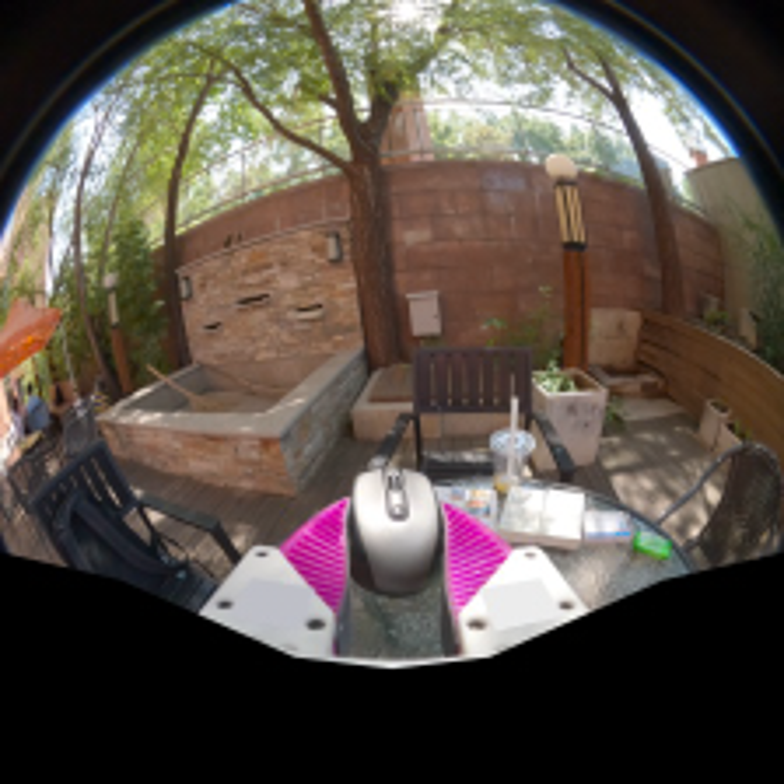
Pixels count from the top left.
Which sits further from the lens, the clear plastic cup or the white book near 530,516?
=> clear plastic cup
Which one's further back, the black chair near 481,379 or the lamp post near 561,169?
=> lamp post
